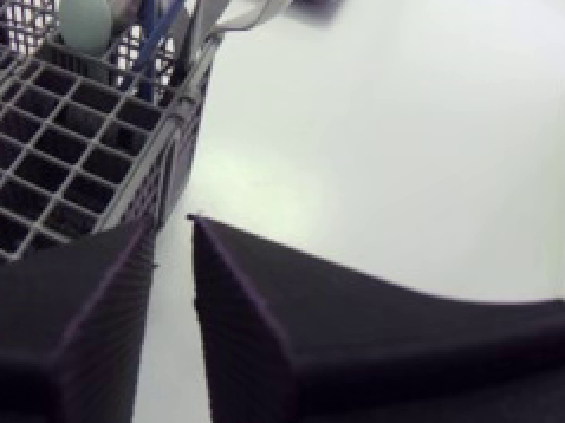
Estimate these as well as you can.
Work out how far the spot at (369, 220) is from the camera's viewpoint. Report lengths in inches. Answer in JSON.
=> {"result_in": 14}
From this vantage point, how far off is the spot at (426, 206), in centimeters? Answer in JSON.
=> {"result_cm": 38}
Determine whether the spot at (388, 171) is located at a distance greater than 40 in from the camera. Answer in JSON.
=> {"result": false}
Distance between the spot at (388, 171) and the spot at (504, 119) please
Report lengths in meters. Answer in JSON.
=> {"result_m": 0.15}
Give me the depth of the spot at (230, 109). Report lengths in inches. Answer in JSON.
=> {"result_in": 15}
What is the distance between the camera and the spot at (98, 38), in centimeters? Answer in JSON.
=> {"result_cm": 22}
